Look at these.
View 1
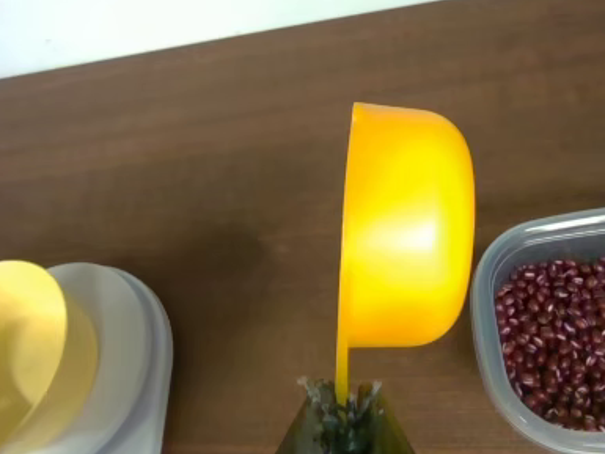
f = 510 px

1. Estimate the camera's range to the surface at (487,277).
Approx. 25.2 centimeters.
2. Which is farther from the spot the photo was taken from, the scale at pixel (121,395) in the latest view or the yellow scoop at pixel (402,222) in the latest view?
The scale.
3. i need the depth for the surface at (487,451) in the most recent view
Approx. 28.0 centimeters.
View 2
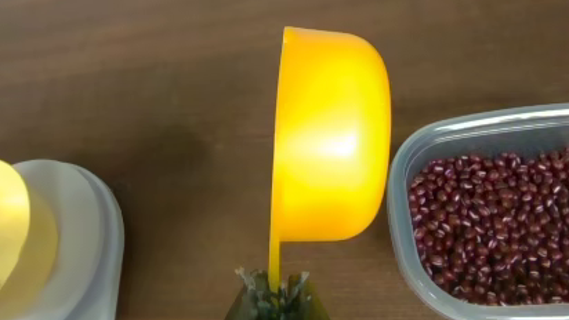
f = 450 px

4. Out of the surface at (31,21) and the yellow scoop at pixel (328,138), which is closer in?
The yellow scoop at pixel (328,138).
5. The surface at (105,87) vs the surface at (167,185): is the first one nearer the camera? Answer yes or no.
No.
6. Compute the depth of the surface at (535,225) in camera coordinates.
Approx. 26.3 centimeters.
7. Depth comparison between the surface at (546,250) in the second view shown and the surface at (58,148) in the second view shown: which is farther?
The surface at (58,148) in the second view shown.
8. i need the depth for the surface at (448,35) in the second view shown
Approx. 38.6 centimeters.
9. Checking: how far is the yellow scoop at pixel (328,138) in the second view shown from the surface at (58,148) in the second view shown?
Approx. 38.3 centimeters.
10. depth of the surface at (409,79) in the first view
Approx. 43.5 centimeters.
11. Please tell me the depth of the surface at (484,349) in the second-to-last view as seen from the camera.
Approx. 23.7 centimeters.
